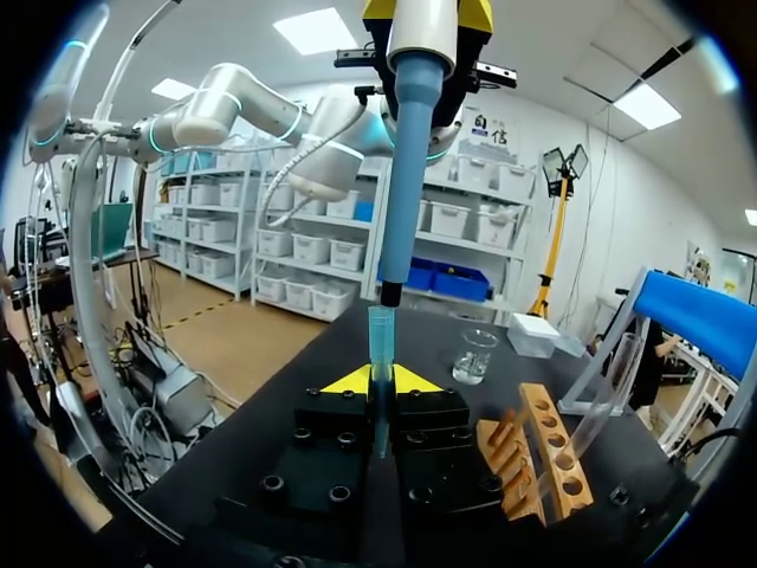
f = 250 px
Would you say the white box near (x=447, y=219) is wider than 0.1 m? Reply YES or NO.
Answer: YES
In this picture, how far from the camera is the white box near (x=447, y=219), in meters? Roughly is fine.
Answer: 1.8
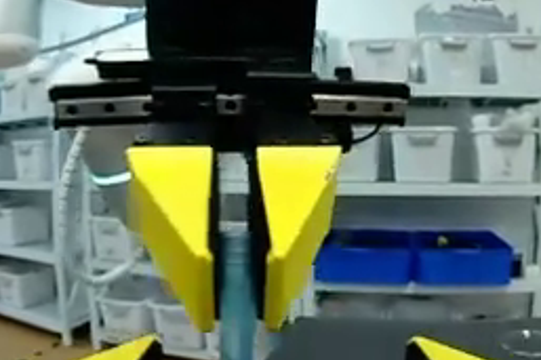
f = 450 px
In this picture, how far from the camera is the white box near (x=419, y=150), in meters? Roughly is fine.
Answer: 1.8
